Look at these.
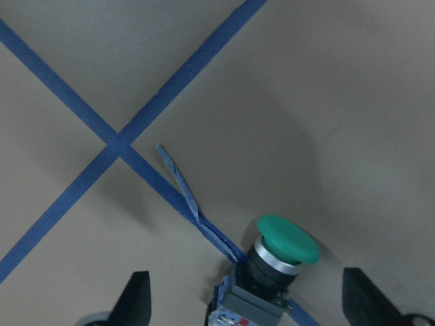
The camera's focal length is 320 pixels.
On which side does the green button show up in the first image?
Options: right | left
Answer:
right
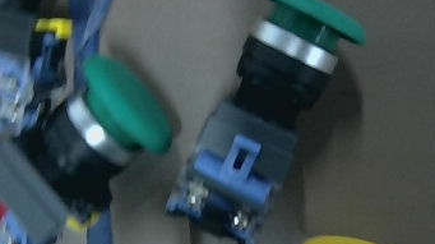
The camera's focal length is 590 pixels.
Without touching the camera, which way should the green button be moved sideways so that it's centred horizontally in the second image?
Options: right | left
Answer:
right
